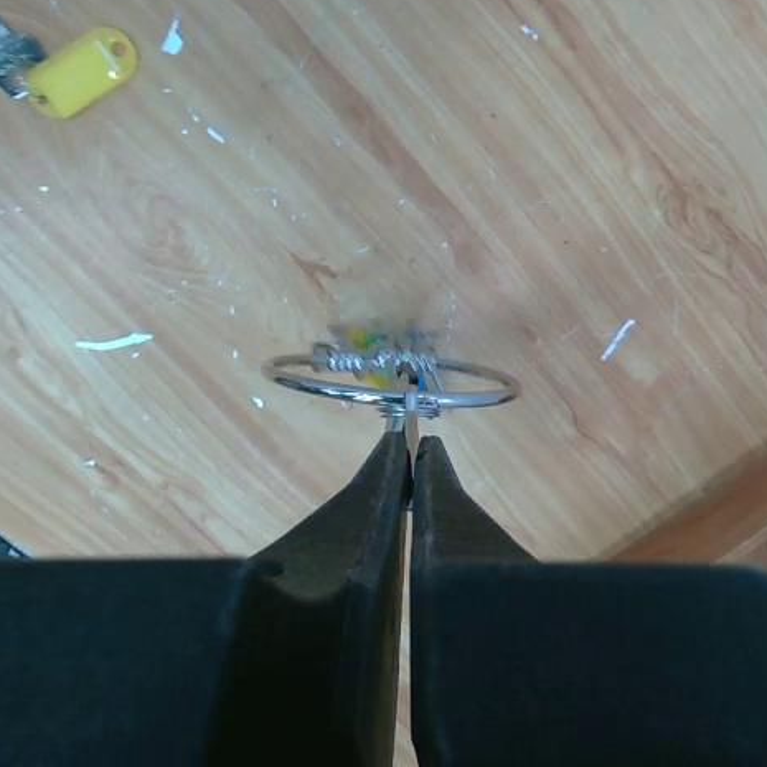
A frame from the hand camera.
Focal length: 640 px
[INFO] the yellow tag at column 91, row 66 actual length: 4.8 cm.
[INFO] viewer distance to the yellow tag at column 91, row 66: 27.1 cm.
